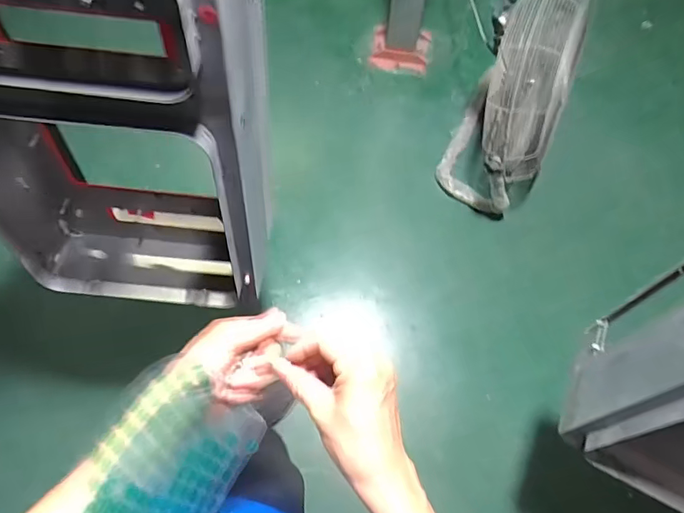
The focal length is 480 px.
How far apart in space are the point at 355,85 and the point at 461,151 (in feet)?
1.512

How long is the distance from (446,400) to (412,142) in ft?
2.802

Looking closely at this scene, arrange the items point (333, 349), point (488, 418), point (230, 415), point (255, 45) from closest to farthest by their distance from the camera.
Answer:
point (230, 415) → point (255, 45) → point (488, 418) → point (333, 349)

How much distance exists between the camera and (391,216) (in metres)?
1.613

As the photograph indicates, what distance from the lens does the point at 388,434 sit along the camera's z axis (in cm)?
33.0

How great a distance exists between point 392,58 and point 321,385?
150.4cm

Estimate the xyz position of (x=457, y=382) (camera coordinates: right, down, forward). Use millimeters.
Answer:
(307, 333, 1256)

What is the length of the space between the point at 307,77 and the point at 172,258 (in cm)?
103.8

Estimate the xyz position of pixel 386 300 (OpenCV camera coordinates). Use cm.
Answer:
(13.0, 12.6, 136.7)

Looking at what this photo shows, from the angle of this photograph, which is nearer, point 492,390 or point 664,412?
point 664,412

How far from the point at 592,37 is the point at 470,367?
166.6cm

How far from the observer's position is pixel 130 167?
1.438m

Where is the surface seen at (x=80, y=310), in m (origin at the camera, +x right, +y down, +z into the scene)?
(-0.766, 0.160, 1.389)

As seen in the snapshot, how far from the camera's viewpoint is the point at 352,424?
32.5cm

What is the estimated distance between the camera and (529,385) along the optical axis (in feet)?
3.945

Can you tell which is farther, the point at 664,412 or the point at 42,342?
the point at 42,342

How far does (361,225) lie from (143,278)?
2.896ft

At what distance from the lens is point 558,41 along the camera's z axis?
1191 millimetres

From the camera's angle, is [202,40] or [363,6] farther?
[363,6]

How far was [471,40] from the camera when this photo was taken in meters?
1.630

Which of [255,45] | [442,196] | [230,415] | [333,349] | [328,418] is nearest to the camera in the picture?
[328,418]

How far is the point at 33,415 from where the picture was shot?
1312 mm

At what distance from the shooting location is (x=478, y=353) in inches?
50.52
